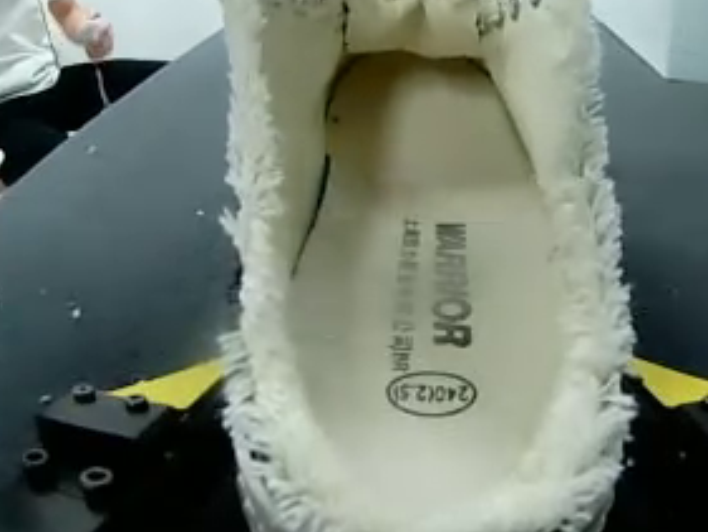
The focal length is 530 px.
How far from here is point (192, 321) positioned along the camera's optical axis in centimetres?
15.4

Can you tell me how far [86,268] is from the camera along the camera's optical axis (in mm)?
178

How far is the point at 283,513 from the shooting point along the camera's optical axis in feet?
0.224

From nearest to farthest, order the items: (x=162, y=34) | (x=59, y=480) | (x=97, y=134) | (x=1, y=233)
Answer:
(x=59, y=480) < (x=1, y=233) < (x=97, y=134) < (x=162, y=34)

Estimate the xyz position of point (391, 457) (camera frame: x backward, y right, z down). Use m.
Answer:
(-0.090, 0.006, 0.034)

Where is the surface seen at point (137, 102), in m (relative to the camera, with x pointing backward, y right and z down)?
(-0.317, -0.145, -0.101)

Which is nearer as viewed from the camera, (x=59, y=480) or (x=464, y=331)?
(x=59, y=480)

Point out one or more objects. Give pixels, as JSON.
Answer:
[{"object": "insole", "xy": [427, 263]}]

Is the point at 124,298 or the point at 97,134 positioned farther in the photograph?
the point at 97,134

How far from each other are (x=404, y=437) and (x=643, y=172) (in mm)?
177

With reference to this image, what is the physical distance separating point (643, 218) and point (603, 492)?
0.477ft

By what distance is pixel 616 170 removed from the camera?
209mm

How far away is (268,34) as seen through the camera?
0.348 feet

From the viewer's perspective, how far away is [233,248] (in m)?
0.181

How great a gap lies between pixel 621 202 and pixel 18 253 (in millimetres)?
244

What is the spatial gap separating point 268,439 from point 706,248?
0.165 meters

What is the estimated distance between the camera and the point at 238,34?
0.102 metres

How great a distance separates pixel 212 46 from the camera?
1.356ft
